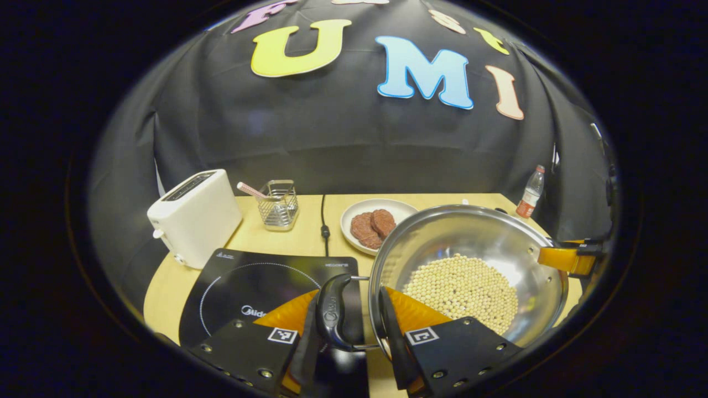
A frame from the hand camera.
Q: Which of the cooktop @ column 260, row 288 and the spot at pixel column 392, row 207 is at the greater distance from the camera?
A: That's the spot at pixel column 392, row 207.
Q: How far does the camera sit from the spot at pixel column 303, row 240? A rough figure will do.
A: Its depth is about 39 centimetres.
Q: Work out how far the pot @ column 467, row 271 is from the camera's viewpoint. A rough figure will do.
A: Roughly 21 centimetres.
Q: What's the 3D distance the spot at pixel column 333, row 77 to the pot @ column 467, row 271? A rough figure will do.
A: It comes to 63 centimetres.
Q: How much farther off is the spot at pixel column 479, row 137 than the spot at pixel column 214, row 253? A rough figure will do.
A: Just about 26 centimetres.
Q: what depth is the spot at pixel column 333, row 77 at
A rough figure will do.
A: It's 41 centimetres away.
Q: How far does the camera sit from the spot at pixel column 345, row 127? A rough figure will do.
A: 51 centimetres from the camera.
